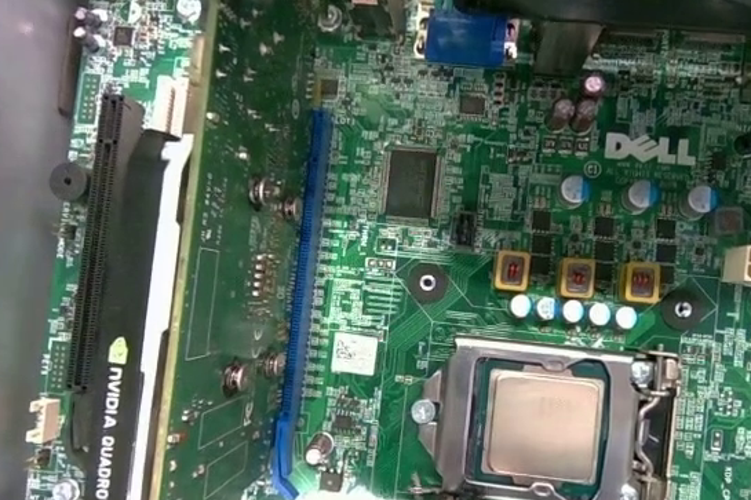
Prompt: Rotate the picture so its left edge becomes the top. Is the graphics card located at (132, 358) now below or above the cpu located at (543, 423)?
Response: above

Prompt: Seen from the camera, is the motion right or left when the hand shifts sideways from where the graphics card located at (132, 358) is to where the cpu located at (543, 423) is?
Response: right

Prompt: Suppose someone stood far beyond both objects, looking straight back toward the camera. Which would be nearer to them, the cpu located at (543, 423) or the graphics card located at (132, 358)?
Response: the cpu

